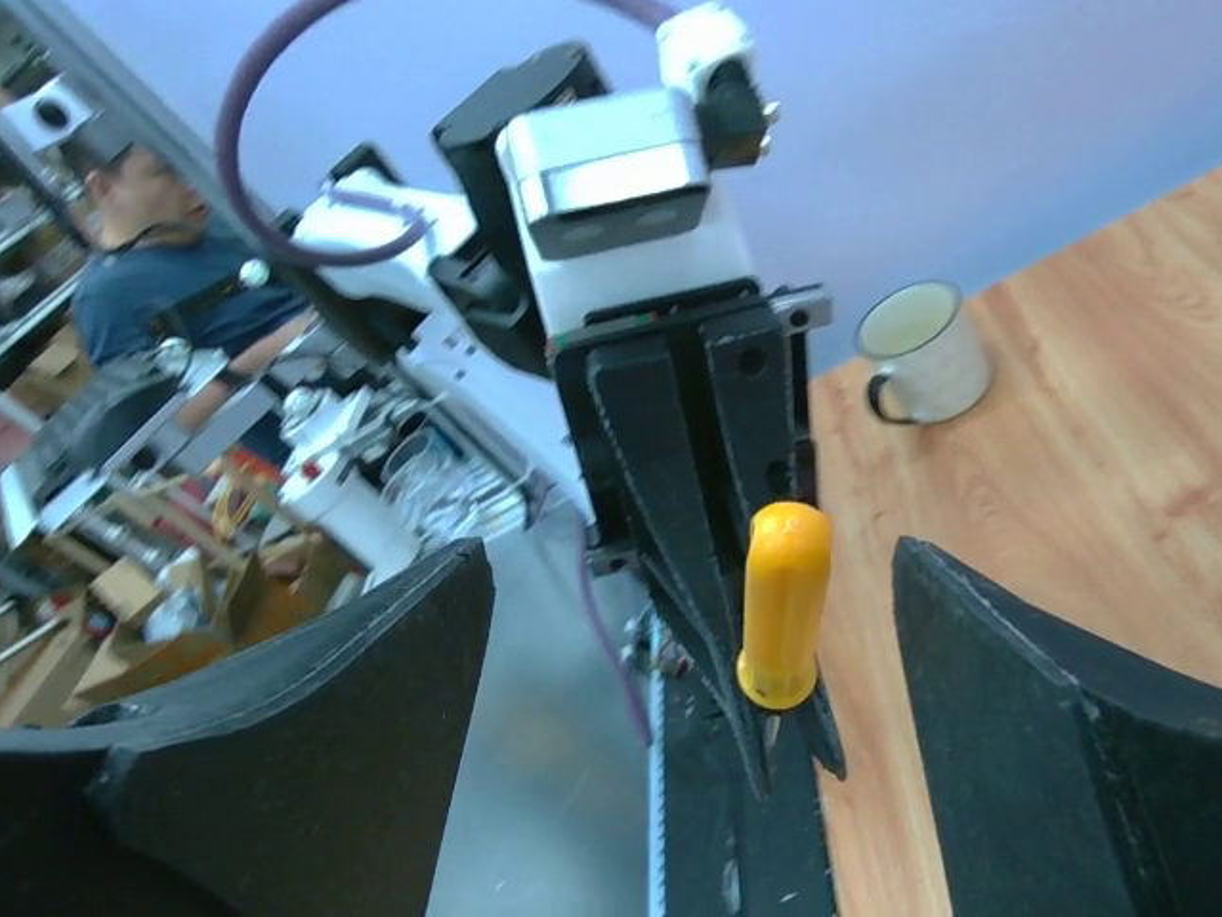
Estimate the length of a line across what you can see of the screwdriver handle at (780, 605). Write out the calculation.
True span ≈ 1.5 cm
Endpoints: (745, 601), (821, 611)
Span in pixels = √((821 − 745)² + (611 − 601)²) = 77 px
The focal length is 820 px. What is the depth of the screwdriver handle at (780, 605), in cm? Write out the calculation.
Depth = focal length × true span / span in pixels = 820 × 1.5 / 77 = 16.0 cm
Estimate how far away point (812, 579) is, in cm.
15.0
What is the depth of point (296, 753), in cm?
7.7
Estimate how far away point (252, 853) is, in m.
0.07
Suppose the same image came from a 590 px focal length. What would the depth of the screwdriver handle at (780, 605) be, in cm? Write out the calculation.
Depth = focal length × true span / span in pixels = 590 × 1.5 / 77 = 11.5 cm
